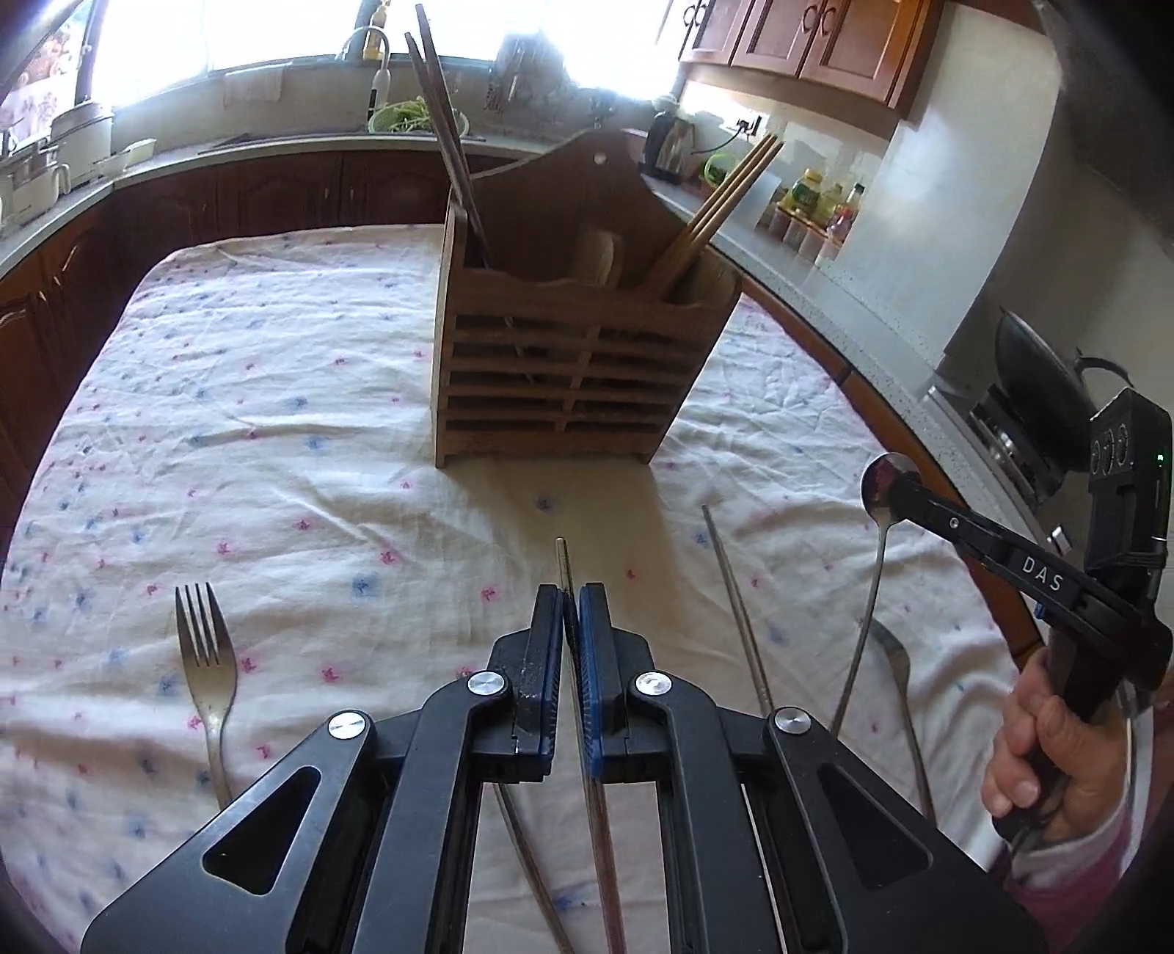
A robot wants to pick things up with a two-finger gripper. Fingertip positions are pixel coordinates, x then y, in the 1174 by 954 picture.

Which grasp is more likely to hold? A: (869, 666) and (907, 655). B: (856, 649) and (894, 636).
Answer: A

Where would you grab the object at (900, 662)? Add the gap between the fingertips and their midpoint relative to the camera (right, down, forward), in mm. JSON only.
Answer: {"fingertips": [[878, 685], [900, 636]], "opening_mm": 54, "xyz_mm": [217, 119, 227]}

